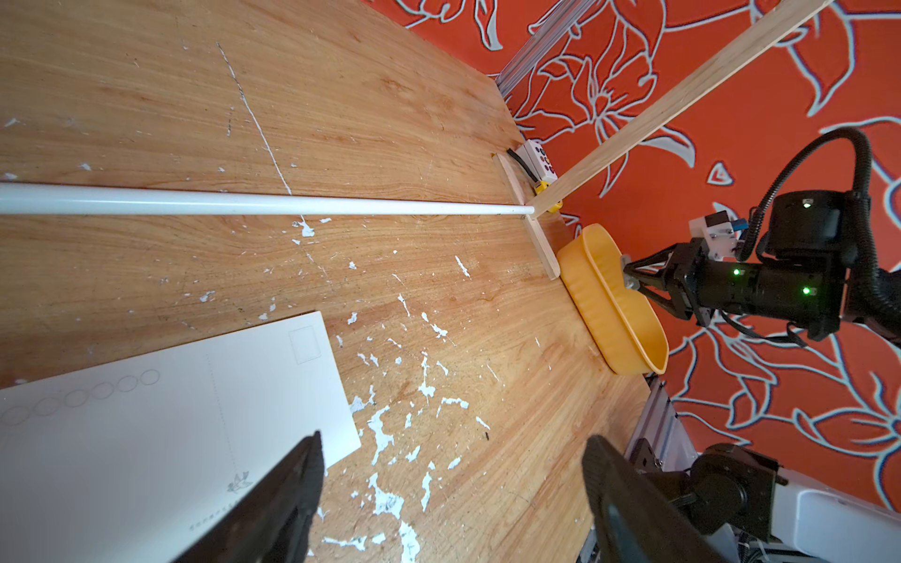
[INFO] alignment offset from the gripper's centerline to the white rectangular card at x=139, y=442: 5.9 in left and 1.8 in down.
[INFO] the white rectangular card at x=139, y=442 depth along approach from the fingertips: 1.5 in.
